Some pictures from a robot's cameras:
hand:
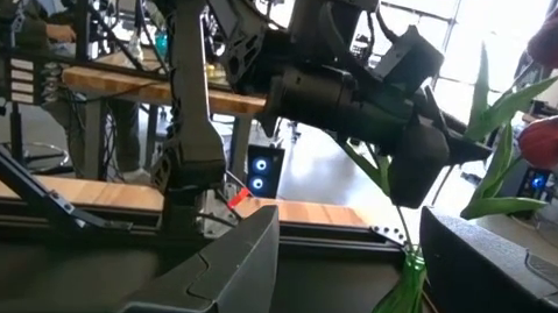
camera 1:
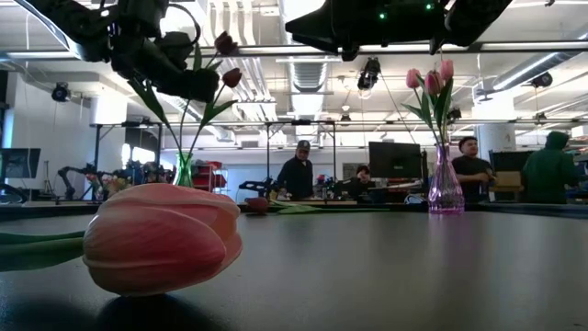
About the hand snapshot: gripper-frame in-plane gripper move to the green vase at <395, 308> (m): right 0.075; down 0.266
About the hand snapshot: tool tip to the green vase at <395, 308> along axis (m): 0.261
